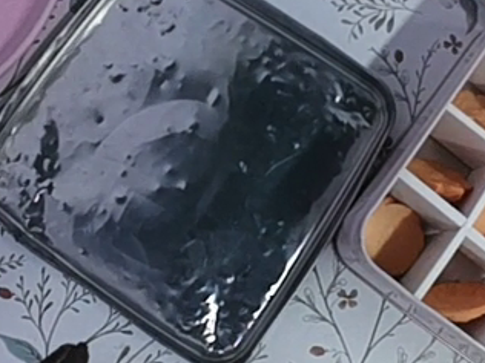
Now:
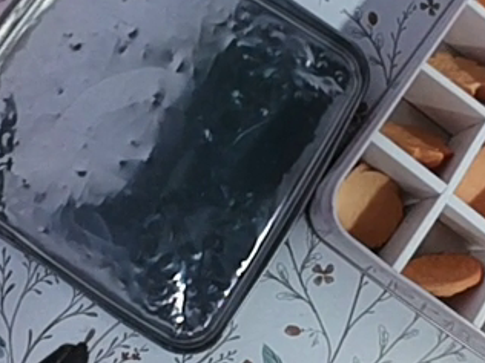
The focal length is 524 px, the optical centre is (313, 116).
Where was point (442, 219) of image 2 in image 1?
[461, 250]
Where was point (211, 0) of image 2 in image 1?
[245, 36]
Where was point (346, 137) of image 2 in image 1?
[372, 170]
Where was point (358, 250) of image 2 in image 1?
[381, 277]
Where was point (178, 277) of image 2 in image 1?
[211, 300]
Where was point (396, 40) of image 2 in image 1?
[421, 77]
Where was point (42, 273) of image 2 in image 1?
[80, 292]
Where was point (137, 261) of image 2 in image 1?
[172, 283]
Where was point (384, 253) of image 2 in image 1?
[405, 280]
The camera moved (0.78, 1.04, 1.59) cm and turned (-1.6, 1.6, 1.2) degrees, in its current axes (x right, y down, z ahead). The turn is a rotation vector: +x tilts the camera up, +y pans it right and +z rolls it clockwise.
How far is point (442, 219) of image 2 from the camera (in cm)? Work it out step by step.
Match in image 1: (461, 250)
Lens distortion: too large to triangulate
Depth by eye ≈ 25.7 cm
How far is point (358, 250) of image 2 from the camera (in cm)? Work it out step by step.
Match in image 1: (381, 277)
Lens distortion: too large to triangulate
Depth by eye ≈ 21.9 cm
